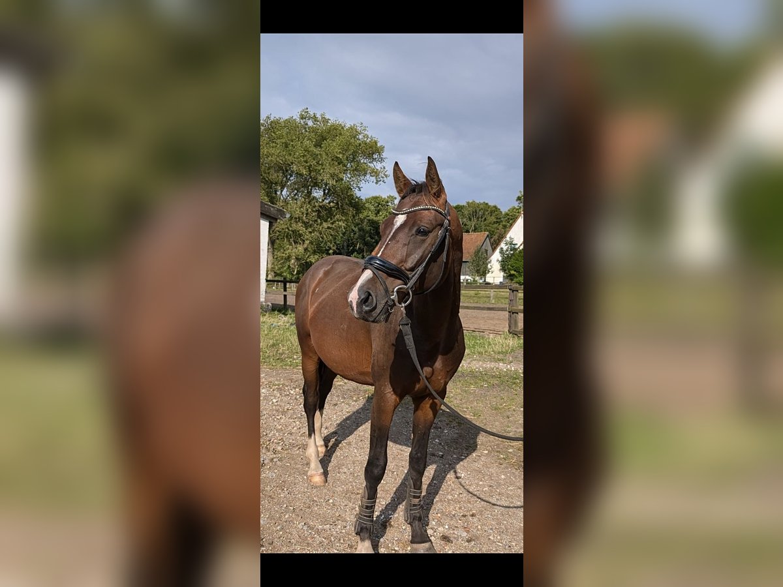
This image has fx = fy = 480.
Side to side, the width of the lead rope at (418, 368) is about 1.9 centimeters.
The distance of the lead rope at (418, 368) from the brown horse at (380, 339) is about 59.7 centimeters.
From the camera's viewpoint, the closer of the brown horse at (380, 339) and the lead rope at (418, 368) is the lead rope.
